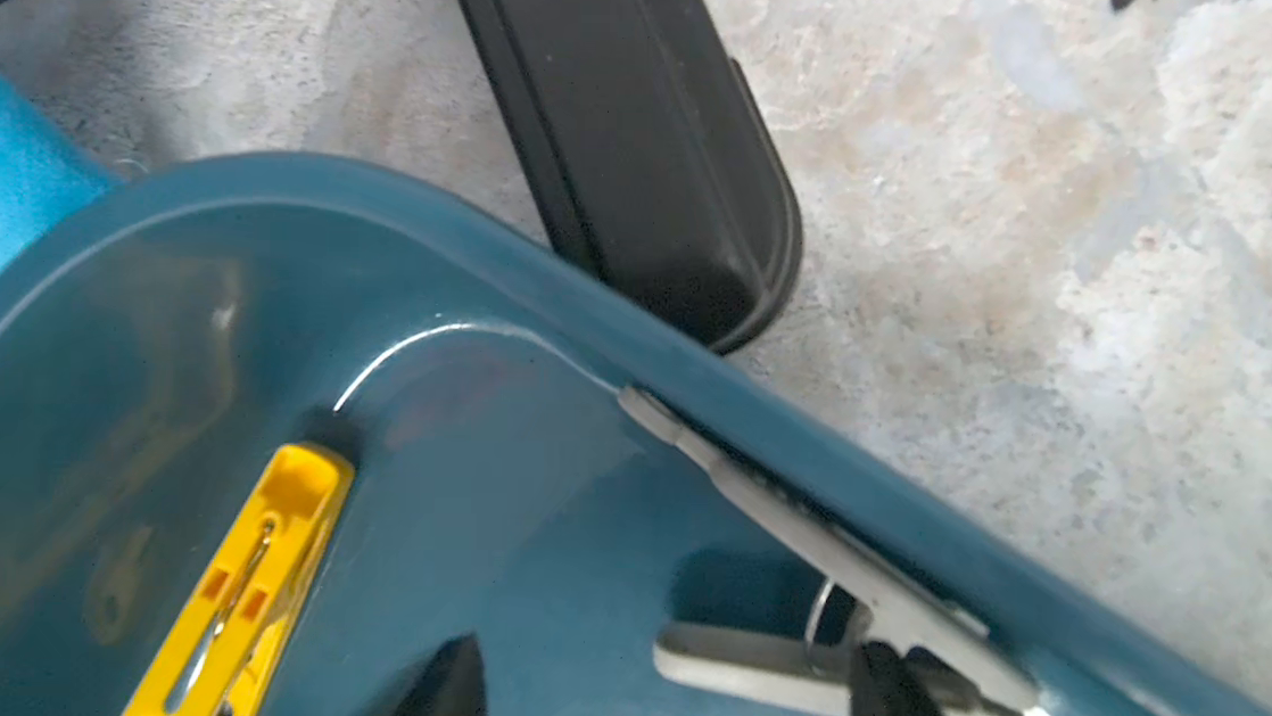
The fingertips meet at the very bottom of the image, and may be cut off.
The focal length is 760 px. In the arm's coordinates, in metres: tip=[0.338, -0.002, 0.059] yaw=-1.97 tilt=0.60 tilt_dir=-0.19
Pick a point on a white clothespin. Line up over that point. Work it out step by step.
White clothespin: pixel (757, 672)
Spot straight below the gripper: (716, 584)
Gap right in the image ≈ 0.008 m
Gap up in the image ≈ -0.009 m
Image right, in the arm's axes = (cos(yaw), sin(yaw)) = (cos(-1.97), sin(-1.97)) = (-0.389, -0.921)
Image up, in the arm's axes = (-sin(yaw), cos(yaw)) = (0.921, -0.389)
Move = gap right × image right + gap up × image up = 0.008 × (-0.389, -0.921) + (-0.009) × (0.921, -0.389) = (-0.011, -0.004) m
Goal = tip + move = (0.338, -0.002) + (-0.011, -0.004) = (0.327, -0.006) m
Distance to move = √((-0.011)² + (-0.004)²) = 0.012 m
Lined up to begin with (within 0.02 m)? 0.012 < 0.02, so yes
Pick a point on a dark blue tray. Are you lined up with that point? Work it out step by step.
Dark blue tray: pixel (462, 230)
Spot straight below the gripper: (716, 584)
Gap right in the image ≈ -0.021 m
Gap up in the image ≈ 0.051 m
Image right, in the arm's axes = (cos(yaw), sin(yaw)) = (cos(-1.97), sin(-1.97)) = (-0.389, -0.921)
Image up, in the arm's axes = (-sin(yaw), cos(yaw)) = (0.921, -0.389)
Move = gap right × image right + gap up × image up = -0.021 × (-0.389, -0.921) + 0.051 × (0.921, -0.389) = (0.055, 0.000) m
Goal = tip + move = (0.338, -0.002) + (0.055, 0.000) = (0.393, -0.002) m
Distance to move = √(0.055² + 0.000²) = 0.055 m
Lined up (within 0.02 m)? 0.055 ≥ 0.02, so no
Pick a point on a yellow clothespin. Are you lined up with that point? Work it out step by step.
Yellow clothespin: pixel (217, 632)
Spot straight below the gripper: (716, 584)
Gap right in the image ≈ -0.083 m
Gap up in the image ≈ -0.006 m
Image right, in the arm's axes = (cos(yaw), sin(yaw)) = (cos(-1.97), sin(-1.97)) = (-0.389, -0.921)
Image up, in the arm's axes = (-sin(yaw), cos(yaw)) = (0.921, -0.389)
Move = gap right × image right + gap up × image up = -0.083 × (-0.389, -0.921) + (-0.006) × (0.921, -0.389) = (0.027, 0.079) m
Goal = tip + move = (0.338, -0.002) + (0.027, 0.079) = (0.365, 0.077) m
Distance to move = √(0.027² + 0.079²) = 0.083 m
Lined up (within 0.02 m)? 0.083 ≥ 0.02, so no
